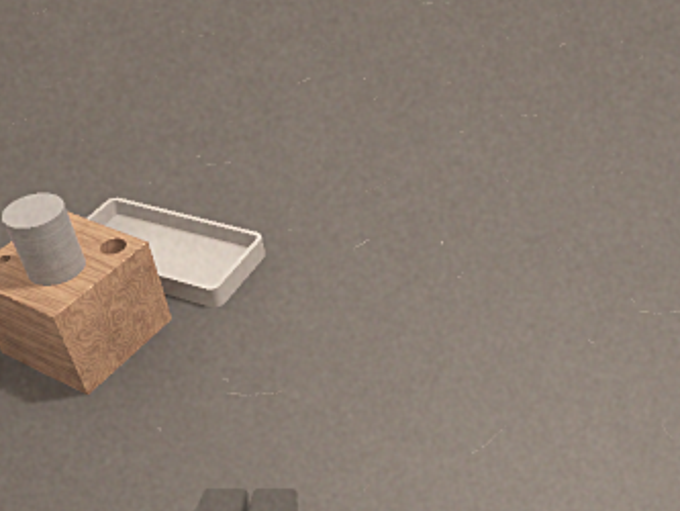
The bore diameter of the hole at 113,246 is 0.015m.
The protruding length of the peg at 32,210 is 0.039m.
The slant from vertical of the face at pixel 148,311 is 0 degrees.
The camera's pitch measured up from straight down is 52 degrees.
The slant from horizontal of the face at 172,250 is 0 degrees.
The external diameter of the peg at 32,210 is 0.032m.
